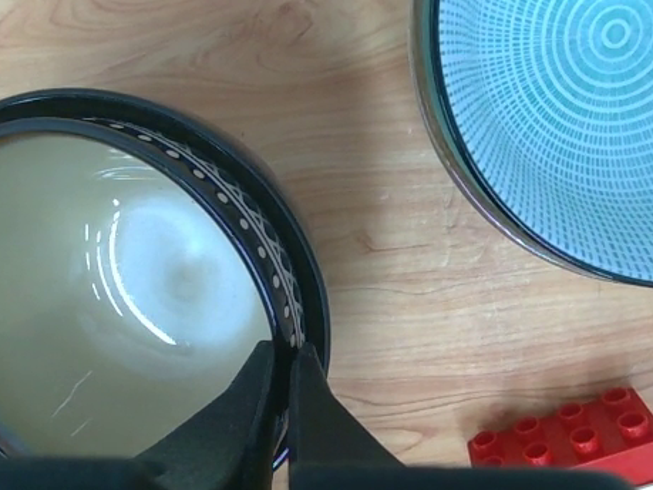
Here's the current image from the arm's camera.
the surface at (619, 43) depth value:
17 cm
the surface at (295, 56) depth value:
20 cm
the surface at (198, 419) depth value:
9 cm
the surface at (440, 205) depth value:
21 cm
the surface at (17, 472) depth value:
3 cm
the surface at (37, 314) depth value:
18 cm
